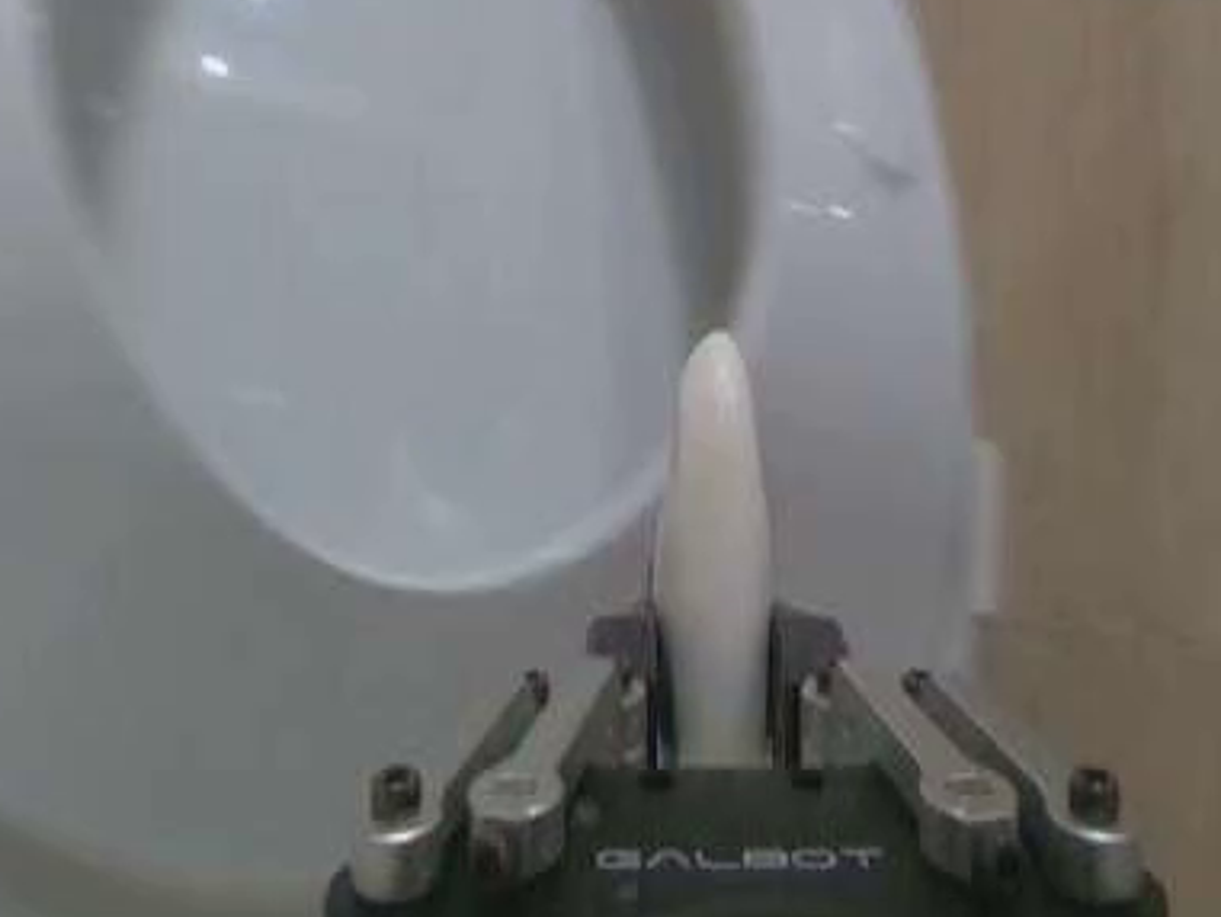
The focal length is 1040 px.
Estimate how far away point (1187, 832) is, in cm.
57.4
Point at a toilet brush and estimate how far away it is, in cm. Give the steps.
Location: (713, 530)
Edge pixels: (655, 549), (770, 549)
Apparent span = 770 - 655 = 115 px
Physical span ≈ 2.1 cm
Distance from the camera = focal length · physical span / apparent span = 1040 · 2.1 / 115 = 19.0 cm
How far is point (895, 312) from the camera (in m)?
0.339
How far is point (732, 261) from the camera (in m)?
0.342
